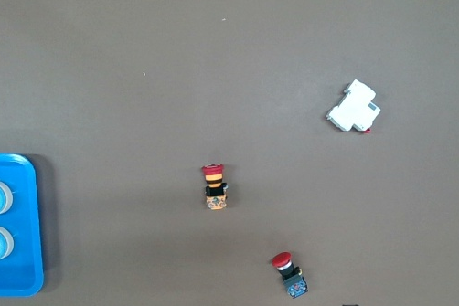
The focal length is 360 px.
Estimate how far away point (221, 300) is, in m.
0.675
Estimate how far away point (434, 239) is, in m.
0.653
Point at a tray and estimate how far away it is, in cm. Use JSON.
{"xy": [16, 276], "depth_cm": 66.7}
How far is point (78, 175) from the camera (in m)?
0.645
